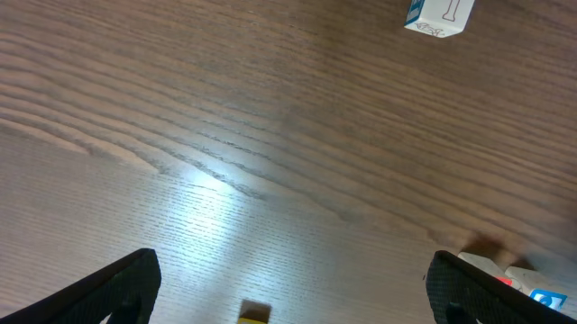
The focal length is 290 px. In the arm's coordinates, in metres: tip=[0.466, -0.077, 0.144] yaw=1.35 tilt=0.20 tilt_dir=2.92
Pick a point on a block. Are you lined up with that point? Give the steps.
Block: at (437, 17)
Spot straight below the gripper: (289, 157)
Gap right in the image ≈ 0.094 m
Gap up in the image ≈ 0.100 m
Image right, in the arm's axes = (cos(yaw), sin(yaw)) = (cos(1.35), sin(1.35)) = (0.219, 0.976)
Image up, in the arm's axes = (-sin(yaw), cos(yaw)) = (-0.976, 0.219)
Move = gap right × image right + gap up × image up = 0.094 × (0.219, 0.976) + 0.100 × (-0.976, 0.219) = (-0.077, 0.114) m
Goal = tip + move = (0.466, -0.077) + (-0.077, 0.114) = (0.389, 0.037) m
Length of the move = √((-0.077)² + 0.114²) = 0.138 m
Lined up (within 0.02 m)? 0.138 ≥ 0.02, so no
